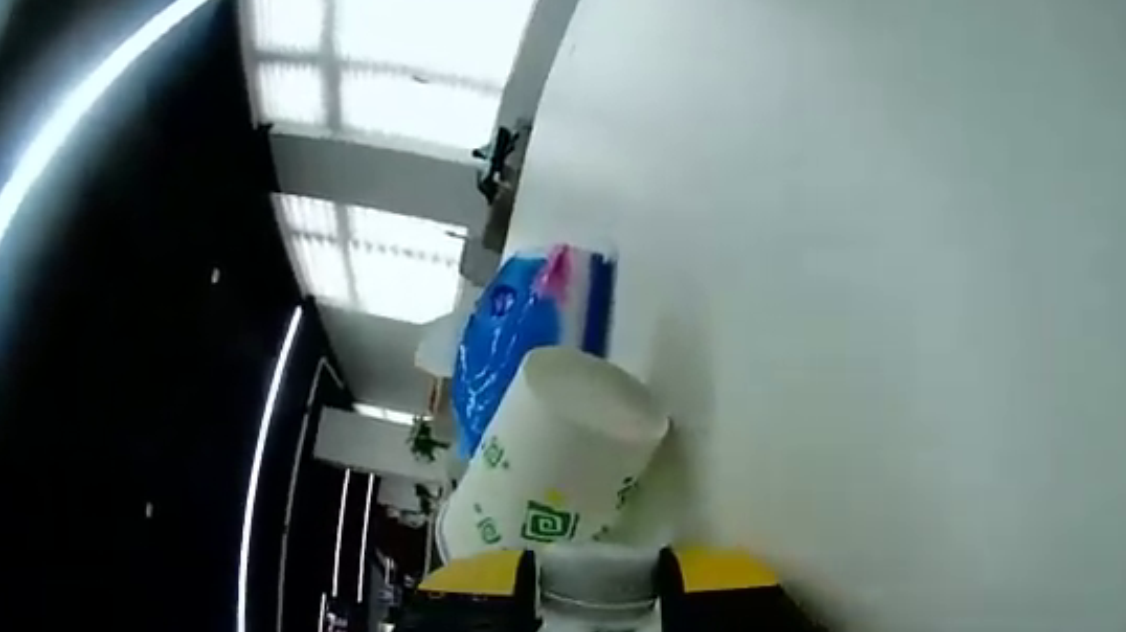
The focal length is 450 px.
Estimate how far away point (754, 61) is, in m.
0.15
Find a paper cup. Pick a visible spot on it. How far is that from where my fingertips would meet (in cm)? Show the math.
Where the fingertips would meet: pixel (600, 513), depth ≈ 12.4 cm
Paper cup: pixel (570, 440), depth ≈ 13.4 cm
Ahead = object depth - fingertip depth = 13.4 - 12.4 = 1.0 cm
Right of the fingertips ≈ -0.9 cm
Down from the fingertips ≈ -2.0 cm
Total distance = √(ahead² + right² + down²) = √(1.0² + (-0.9)² + (-2.0)²) = 2.4 cm
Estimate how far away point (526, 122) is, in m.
2.49
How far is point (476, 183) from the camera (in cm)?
307.8
